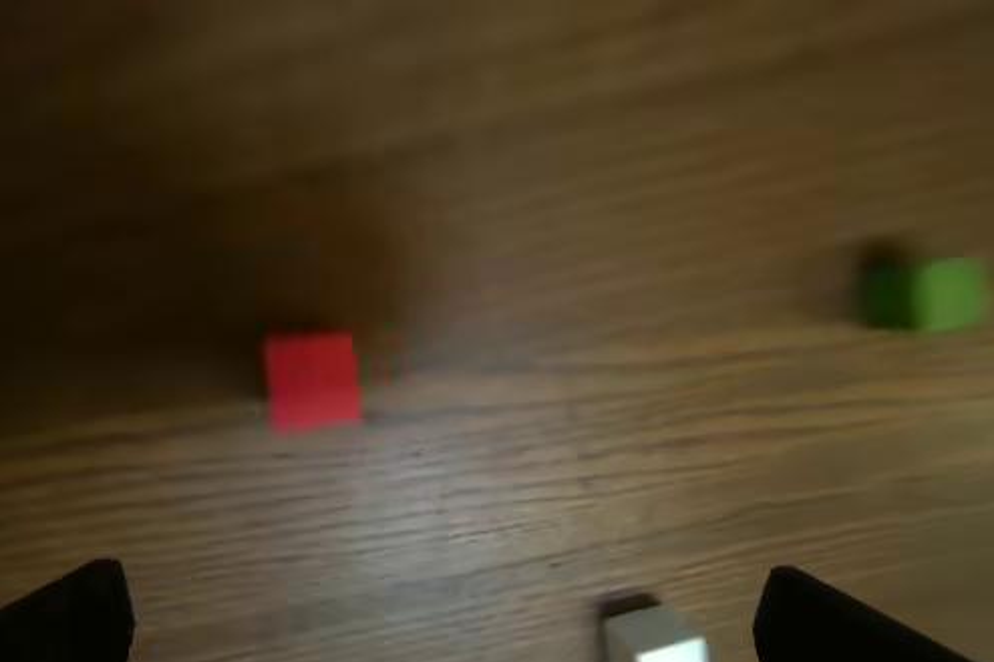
Input: If the photo is revealed on screen with an upward wipe, which of the green cube at [928, 296] or the white cube at [658, 658] shows up first?
[A] the green cube
[B] the white cube
Output: B
Input: If the robot shifts sideways to the camera's left, does it go away from or toward the red cube at [312, 379]?
[A] away from
[B] toward
Output: B
Input: To avoid crossing, the arm entering from the image's right edge should take which object, the red cube at [312, 379] or the white cube at [658, 658]?
[A] the white cube
[B] the red cube
Output: A
Input: Would the centre of the photo get closer to the green cube at [928, 296] if the green cube at [928, 296] were nudged slightly leftward?
[A] yes
[B] no
Output: A
Input: To push the white cube at [658, 658] toward the green cube at [928, 296], should I put my hand on the right or left side of the white cube at [658, 658], as seen from the camera?
[A] left
[B] right
Output: A
